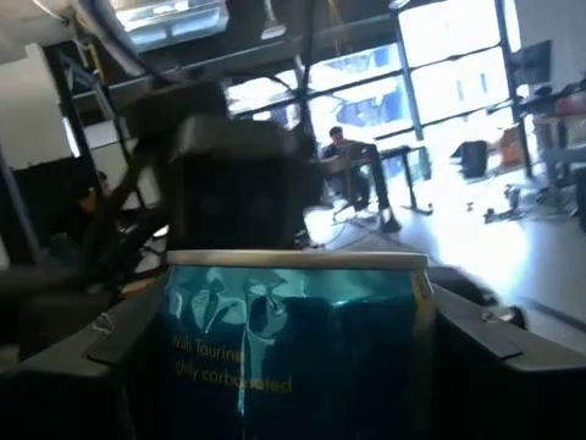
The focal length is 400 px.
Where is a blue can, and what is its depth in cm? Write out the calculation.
Pixel: (300, 325)
Opposite edges: (170, 345), (432, 345)
Size in pixels = 432 - 170 = 262 px
Actual size ≈ 4.7 cm
Distance = focal length * actual size / size in pixels = 400 * 4.7 / 262 = 7.2 cm
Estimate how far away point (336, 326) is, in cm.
6.6
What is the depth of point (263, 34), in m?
4.268
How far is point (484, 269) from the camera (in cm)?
273.6
